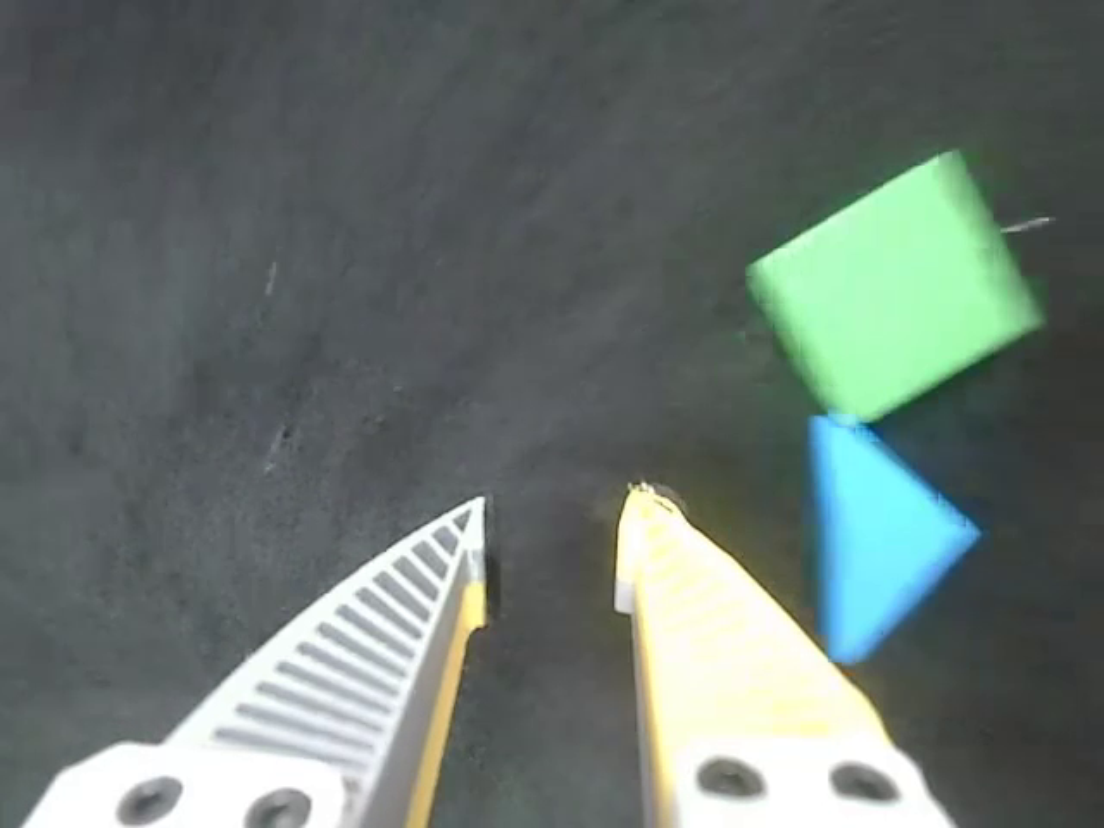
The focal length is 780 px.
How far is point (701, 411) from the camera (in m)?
0.158
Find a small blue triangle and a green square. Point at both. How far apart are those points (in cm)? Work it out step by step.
Small blue triangle: at (890, 539), depth: about 15.1 cm
Green square: at (903, 288), depth: about 14.5 cm
Gap in the image plane: about 4.7 cm
Depth gap = 15.1 - 14.5 = 0.6 cm
Distance = sqrt(gap in the image plane^2 + depth gap^2) = sqrt(4.7^2 + 0.6^2) = 4.7 cm
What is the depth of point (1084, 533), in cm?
15.9
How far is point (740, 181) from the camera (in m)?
0.154
